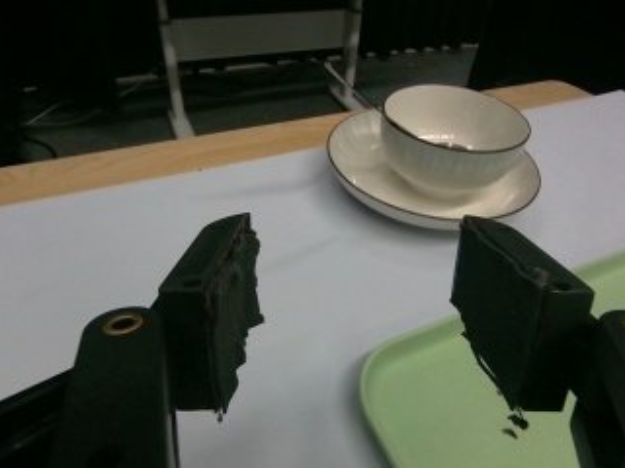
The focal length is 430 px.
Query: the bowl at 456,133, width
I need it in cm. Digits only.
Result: 10.3
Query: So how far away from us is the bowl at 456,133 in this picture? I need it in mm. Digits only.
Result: 380
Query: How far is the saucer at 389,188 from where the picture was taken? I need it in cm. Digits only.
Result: 36.9
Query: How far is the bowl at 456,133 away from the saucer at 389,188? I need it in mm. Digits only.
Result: 80
